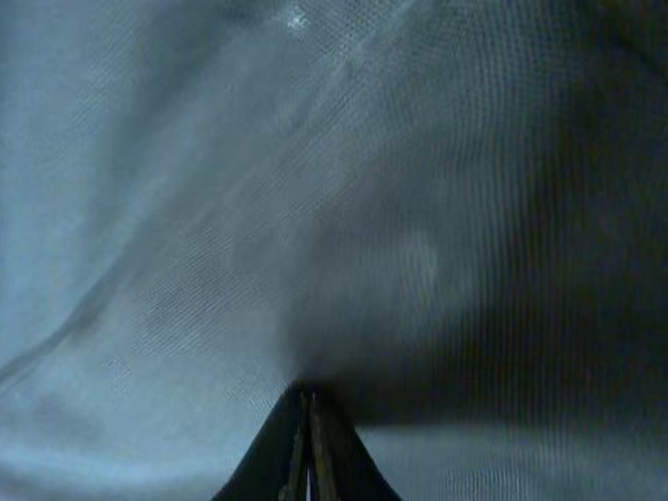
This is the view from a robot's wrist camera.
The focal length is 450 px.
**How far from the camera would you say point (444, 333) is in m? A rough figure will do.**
0.09

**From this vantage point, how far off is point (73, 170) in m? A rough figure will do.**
0.12

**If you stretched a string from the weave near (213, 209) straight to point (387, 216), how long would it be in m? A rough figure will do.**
0.04

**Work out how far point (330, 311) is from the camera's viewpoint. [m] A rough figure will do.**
0.10

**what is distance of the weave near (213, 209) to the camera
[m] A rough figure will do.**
0.11

